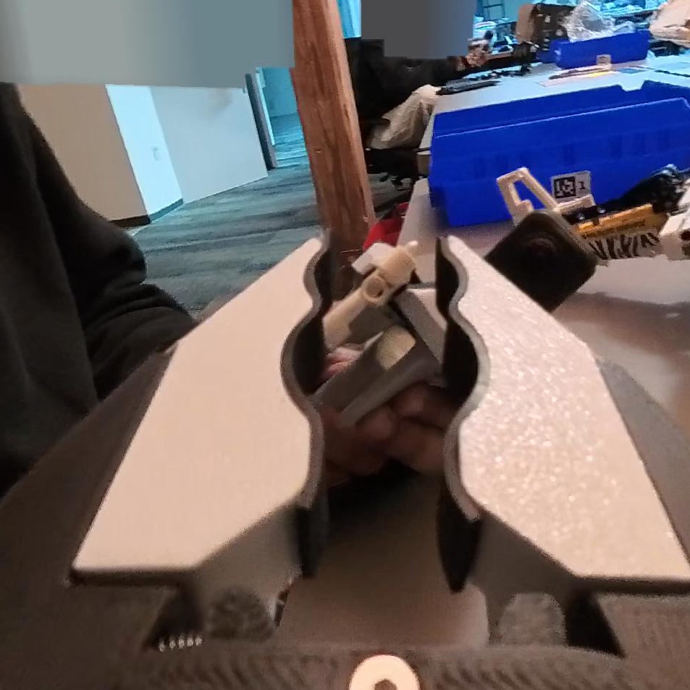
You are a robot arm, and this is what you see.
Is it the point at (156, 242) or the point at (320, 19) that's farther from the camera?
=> I think the point at (156, 242).
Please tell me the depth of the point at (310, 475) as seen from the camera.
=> Roughly 7.7 centimetres.
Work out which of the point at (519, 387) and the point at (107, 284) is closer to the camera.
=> It looks like the point at (519, 387) is nearer.
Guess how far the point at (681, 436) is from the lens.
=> About 7.8 centimetres from the camera.
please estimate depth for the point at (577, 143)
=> Roughly 55.6 centimetres.
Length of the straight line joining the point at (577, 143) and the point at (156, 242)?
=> Best guess: 357.0 centimetres.
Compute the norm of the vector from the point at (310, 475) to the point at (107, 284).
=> 38.8 centimetres
